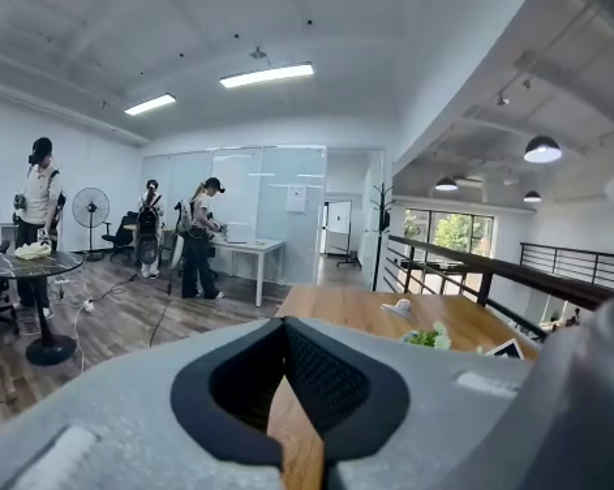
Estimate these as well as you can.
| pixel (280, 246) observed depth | 3.34 meters |
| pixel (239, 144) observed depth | 3.25 meters |
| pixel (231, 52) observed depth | 2.03 meters |
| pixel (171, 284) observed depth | 2.68 meters |
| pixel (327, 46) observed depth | 1.94 meters |
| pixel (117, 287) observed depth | 2.13 meters |
